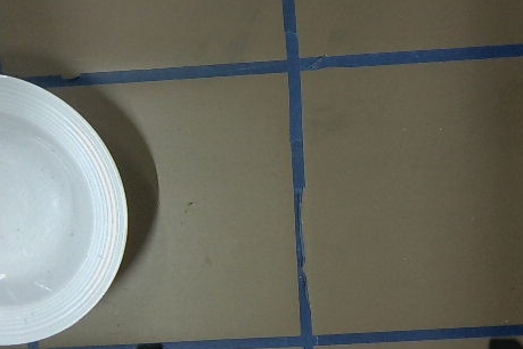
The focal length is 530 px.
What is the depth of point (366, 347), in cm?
46.9
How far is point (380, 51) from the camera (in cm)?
43.1
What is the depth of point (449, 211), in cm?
45.0
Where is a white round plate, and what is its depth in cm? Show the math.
Position in the image: (8, 208)
Endpoints: (22, 80), (22, 343)
Apparent size = 343 − 80 = 263 px
Physical size ≈ 21.8 cm
Distance = focal length × physical size / apparent size = 530 × 21.8 / 263 = 43.9 cm
